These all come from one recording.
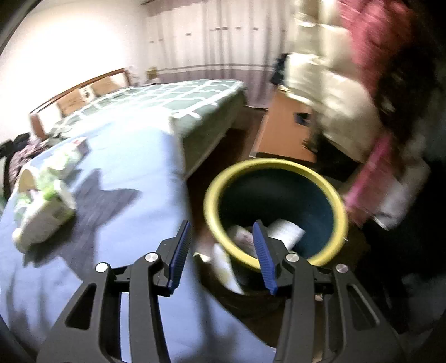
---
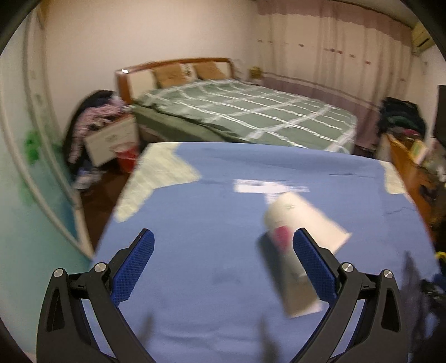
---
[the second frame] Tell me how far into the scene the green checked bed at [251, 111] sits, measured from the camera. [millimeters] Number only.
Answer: 1174
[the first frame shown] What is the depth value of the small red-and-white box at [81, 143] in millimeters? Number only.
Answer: 297
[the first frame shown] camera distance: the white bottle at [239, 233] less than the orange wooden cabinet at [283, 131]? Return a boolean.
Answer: true
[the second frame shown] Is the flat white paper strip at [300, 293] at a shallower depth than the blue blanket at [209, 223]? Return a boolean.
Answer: true
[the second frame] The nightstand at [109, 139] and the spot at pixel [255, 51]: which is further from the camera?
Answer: spot at pixel [255, 51]
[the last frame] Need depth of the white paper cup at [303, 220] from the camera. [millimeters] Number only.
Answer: 136
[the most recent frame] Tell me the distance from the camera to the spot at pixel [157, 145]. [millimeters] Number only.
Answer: 319
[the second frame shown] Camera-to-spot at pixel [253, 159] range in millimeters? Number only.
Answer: 294
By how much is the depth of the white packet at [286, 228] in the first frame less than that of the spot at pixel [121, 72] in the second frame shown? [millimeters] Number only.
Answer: 1089
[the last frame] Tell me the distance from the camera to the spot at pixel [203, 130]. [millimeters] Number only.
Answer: 991
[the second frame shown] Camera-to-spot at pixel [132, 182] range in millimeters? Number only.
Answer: 265
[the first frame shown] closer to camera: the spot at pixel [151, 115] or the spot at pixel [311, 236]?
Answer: spot at pixel [311, 236]
